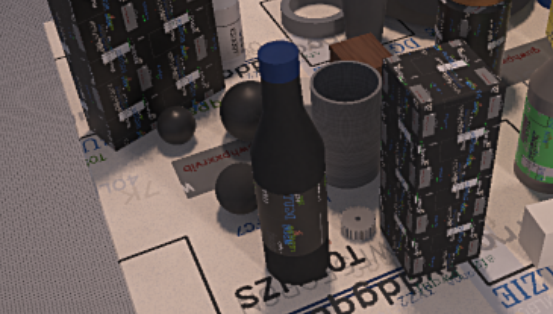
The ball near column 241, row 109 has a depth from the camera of 74.3 cm.
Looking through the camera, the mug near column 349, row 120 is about 66.3 cm away.
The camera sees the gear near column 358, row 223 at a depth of 67.3 cm.
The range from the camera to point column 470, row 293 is 62.0 cm.
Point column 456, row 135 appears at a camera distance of 53.1 cm.
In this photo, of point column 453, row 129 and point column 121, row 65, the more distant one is point column 121, row 65.
